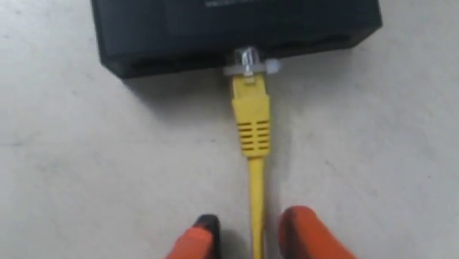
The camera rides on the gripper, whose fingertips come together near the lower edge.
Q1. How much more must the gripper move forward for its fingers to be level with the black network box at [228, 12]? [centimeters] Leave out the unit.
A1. 1.3

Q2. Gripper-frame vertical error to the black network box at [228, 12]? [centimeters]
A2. up 6.8

